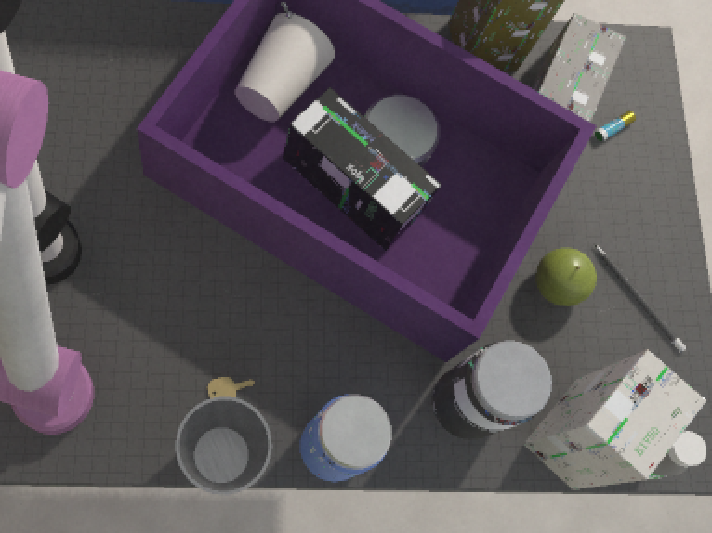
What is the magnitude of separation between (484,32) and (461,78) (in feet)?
0.197

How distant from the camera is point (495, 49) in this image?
1025mm

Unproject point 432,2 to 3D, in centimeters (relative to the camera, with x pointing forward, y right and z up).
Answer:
(159.8, 13.3, 46.1)

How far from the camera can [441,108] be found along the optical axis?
104.1 cm

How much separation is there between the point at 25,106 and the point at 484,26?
630mm

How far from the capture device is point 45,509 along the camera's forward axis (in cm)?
168.8

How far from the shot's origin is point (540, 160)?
102.9cm

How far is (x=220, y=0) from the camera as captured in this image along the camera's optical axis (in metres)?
1.567

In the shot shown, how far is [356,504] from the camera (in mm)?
1786

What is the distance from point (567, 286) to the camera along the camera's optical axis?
37.94 inches

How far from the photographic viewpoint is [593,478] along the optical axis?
890mm

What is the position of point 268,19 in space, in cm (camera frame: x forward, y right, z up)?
(104.1, -10.0, 28.5)

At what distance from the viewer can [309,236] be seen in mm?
867

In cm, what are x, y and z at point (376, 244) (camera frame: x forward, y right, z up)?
(99.5, 2.2, 2.4)

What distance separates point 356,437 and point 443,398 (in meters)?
0.147
